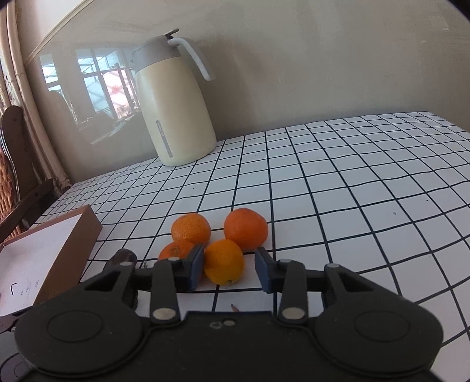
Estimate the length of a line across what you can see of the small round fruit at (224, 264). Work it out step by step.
Actual span ~ 3.5 cm
Edges: (224, 239), (224, 284)
Span in the image = 284 - 239 = 45 px
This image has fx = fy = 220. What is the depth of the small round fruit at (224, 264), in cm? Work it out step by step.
Depth = focal length * actual span / span in the image = 220 * 3.5 / 45 = 17.1 cm
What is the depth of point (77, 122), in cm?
54.8
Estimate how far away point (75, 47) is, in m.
0.41
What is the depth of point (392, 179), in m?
0.21
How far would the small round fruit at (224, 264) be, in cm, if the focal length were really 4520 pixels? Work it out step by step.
Depth = focal length * actual span / span in the image = 4520 * 3.5 / 45 = 351.6 cm
